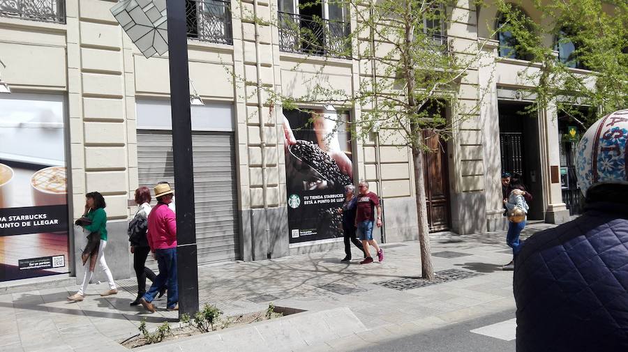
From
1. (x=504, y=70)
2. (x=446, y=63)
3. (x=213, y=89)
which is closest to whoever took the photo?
(x=446, y=63)

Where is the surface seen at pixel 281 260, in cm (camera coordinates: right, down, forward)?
(-73, 190, 1144)

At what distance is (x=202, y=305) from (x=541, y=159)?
46.1 ft

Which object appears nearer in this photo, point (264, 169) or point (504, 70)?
point (264, 169)

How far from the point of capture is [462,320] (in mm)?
6492

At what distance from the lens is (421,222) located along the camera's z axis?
8898 mm

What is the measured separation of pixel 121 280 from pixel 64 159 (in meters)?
2.53

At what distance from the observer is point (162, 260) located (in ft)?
23.7

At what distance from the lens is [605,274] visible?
140cm

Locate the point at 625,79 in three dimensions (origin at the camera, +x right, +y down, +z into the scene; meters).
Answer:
(7.94, -2.47, 12.92)

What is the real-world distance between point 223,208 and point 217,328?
5.70 metres

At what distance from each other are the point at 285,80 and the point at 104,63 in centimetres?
412

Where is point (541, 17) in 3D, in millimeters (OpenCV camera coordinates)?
(6893, -4807, 15391)

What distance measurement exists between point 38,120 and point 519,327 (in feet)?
31.7

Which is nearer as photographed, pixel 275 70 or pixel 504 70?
pixel 275 70

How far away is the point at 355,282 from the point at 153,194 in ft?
14.9

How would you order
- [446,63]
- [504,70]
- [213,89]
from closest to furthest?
[446,63]
[213,89]
[504,70]

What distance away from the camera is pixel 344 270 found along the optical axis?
1003cm

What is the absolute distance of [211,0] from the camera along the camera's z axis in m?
11.4

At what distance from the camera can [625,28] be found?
15.3 meters

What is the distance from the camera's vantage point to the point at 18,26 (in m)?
9.03

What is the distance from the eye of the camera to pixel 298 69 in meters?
12.3

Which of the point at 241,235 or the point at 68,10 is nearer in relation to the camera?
the point at 68,10
